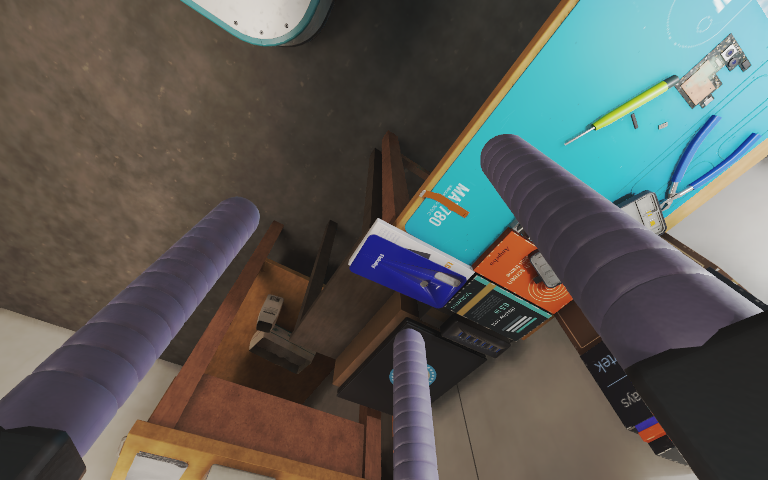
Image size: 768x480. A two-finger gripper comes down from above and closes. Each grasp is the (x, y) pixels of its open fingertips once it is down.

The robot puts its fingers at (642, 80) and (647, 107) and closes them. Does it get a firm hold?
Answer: Yes

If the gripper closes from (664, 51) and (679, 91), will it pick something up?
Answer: No

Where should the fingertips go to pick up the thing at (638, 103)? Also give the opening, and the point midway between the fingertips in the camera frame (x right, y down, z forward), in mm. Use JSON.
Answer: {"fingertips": [[611, 99], [619, 124]], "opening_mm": 32, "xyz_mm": [260, -144, 343]}

